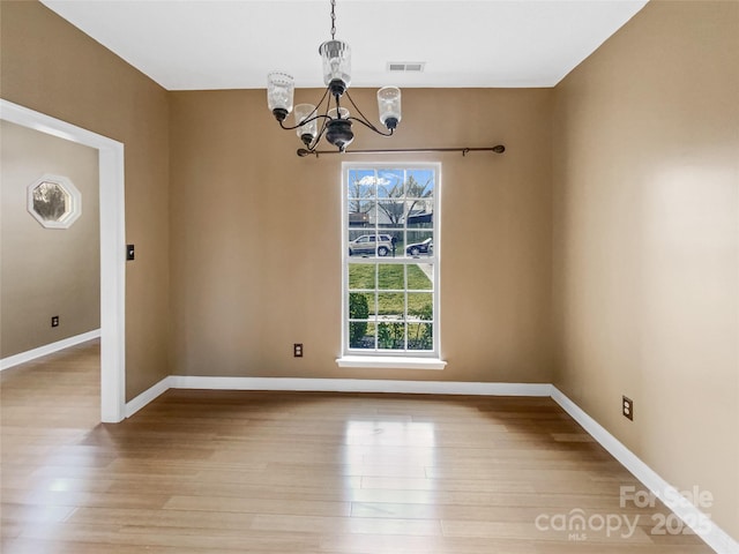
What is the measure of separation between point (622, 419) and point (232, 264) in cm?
317

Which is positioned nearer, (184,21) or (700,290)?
(700,290)

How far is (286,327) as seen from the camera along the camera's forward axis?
11.2 feet

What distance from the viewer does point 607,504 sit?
193cm

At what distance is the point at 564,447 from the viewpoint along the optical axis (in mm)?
2490

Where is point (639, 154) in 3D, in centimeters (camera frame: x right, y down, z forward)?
(157, -71, 218)

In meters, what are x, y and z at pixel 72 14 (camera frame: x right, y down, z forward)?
(-1.77, -1.57, 2.24)

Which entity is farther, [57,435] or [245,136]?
[245,136]

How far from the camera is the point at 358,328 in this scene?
11.4ft

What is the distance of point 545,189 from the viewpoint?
10.7 feet

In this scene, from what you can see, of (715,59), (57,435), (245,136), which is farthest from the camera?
(245,136)

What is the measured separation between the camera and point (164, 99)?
10.9 feet

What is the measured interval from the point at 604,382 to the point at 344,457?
1.81m

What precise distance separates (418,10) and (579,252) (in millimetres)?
1997

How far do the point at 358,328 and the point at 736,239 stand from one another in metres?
2.59

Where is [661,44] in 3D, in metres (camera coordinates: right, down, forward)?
(1.56, -1.24, 2.00)

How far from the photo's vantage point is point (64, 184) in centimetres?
472

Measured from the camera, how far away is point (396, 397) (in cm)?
327

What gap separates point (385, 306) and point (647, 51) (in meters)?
2.50

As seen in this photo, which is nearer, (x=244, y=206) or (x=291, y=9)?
(x=291, y=9)

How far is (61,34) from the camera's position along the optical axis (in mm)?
2262

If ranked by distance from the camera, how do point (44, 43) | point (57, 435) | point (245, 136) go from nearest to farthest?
point (44, 43) → point (57, 435) → point (245, 136)

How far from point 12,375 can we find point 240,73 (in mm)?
3745
